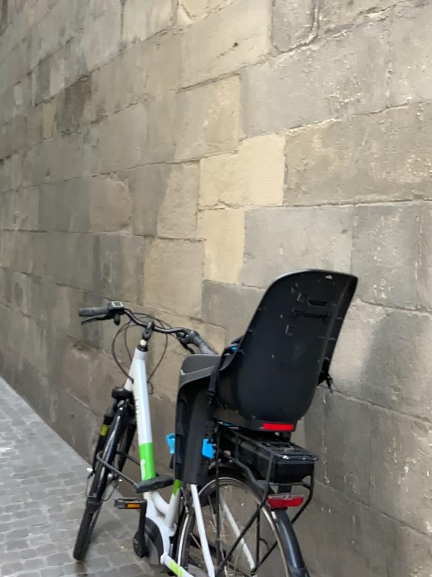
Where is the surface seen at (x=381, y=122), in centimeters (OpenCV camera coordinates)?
(48, -48, 218)

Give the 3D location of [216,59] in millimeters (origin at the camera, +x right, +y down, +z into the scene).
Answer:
(5, -942, 3038)

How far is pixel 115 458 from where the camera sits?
3.28 m

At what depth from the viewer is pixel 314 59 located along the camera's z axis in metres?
2.46

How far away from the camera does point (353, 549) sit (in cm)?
231

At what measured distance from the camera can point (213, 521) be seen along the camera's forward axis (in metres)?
2.40

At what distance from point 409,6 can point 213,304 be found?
1428 millimetres

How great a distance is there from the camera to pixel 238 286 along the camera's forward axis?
289 cm

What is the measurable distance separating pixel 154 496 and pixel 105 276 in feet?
5.75

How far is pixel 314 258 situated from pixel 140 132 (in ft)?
5.45

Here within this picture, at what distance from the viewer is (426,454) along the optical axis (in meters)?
2.04

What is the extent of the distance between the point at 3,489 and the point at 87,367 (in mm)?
823

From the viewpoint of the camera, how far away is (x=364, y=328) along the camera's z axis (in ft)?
7.37

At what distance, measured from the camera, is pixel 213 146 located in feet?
10.1

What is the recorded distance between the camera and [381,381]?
2.19 meters

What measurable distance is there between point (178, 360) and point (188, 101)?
3.78ft

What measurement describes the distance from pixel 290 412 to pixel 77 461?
2.66 m

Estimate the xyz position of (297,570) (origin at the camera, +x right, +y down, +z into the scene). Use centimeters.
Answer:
(25, 88, 240)
